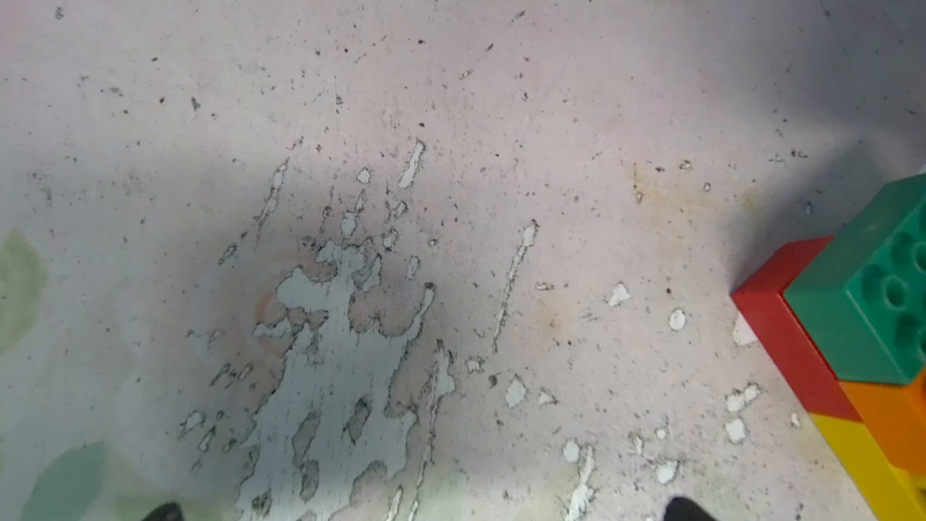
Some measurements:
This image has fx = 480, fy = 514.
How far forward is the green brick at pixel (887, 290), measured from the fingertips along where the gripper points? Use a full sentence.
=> Only counting the approach direction, the green brick at pixel (887, 290) is forward of the fingertip plane by 52 mm.
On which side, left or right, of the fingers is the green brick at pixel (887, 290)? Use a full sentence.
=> The green brick at pixel (887, 290) lies to the gripper's right.
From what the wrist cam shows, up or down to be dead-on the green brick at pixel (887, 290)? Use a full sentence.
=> Per the wrist feed, pointing the jaws at the green brick at pixel (887, 290) needs a move up.
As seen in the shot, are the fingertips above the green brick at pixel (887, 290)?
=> No.
